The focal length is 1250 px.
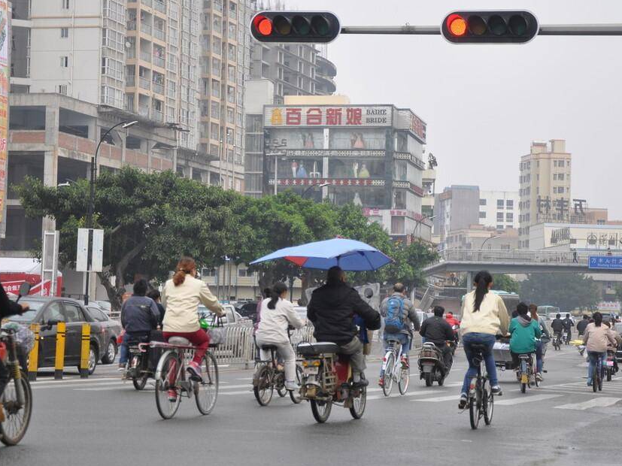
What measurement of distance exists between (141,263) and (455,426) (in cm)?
5086

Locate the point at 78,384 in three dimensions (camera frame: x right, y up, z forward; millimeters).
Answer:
(-3830, -2497, 20702)

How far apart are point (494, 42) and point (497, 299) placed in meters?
4.32

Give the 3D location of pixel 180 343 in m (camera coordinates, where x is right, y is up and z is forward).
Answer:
(-1.47, -1.25, 14.10)

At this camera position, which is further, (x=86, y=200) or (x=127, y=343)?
(x=86, y=200)

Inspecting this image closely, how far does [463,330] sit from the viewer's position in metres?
13.9

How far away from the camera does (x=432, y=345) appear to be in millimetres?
23028

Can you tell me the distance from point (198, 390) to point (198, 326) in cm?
73

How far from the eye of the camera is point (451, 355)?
26.4 metres

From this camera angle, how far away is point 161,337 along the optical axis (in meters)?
20.0

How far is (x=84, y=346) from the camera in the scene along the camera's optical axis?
938 inches

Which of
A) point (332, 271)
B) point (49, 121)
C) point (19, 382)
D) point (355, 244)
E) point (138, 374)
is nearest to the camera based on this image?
point (19, 382)

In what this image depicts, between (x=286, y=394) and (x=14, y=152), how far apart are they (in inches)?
2509

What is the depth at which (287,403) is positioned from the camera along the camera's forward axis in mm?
17456

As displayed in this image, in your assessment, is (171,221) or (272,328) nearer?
(272,328)

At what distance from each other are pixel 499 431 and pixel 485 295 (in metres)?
1.49

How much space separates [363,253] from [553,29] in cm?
919

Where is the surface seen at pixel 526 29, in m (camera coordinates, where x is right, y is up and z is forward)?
(2.85, 2.69, 16.51)

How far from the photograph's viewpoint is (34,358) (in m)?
21.8

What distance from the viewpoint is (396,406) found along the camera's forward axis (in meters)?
17.3

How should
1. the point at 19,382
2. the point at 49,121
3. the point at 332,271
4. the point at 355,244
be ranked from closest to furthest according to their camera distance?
1. the point at 19,382
2. the point at 332,271
3. the point at 355,244
4. the point at 49,121

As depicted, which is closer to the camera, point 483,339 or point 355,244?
point 483,339

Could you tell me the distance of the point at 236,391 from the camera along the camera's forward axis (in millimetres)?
20310
